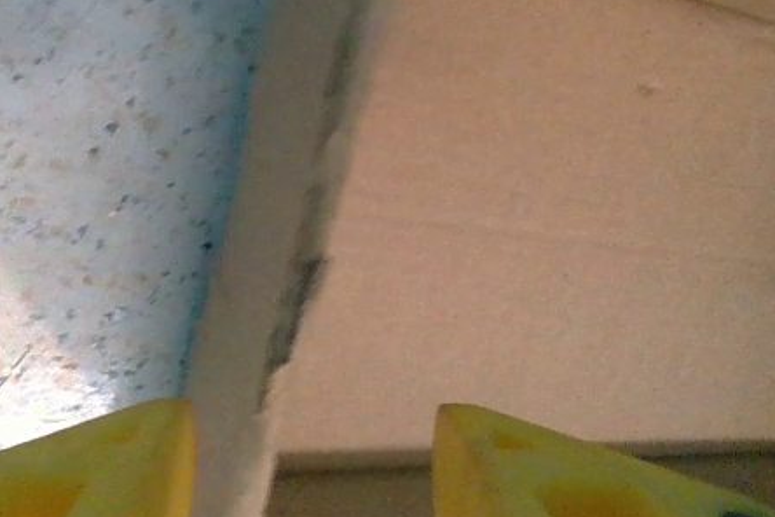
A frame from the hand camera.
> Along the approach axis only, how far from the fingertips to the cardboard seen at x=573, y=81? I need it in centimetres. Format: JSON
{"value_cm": 12.2}
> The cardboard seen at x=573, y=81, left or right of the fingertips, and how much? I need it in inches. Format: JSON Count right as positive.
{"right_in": 2.9}
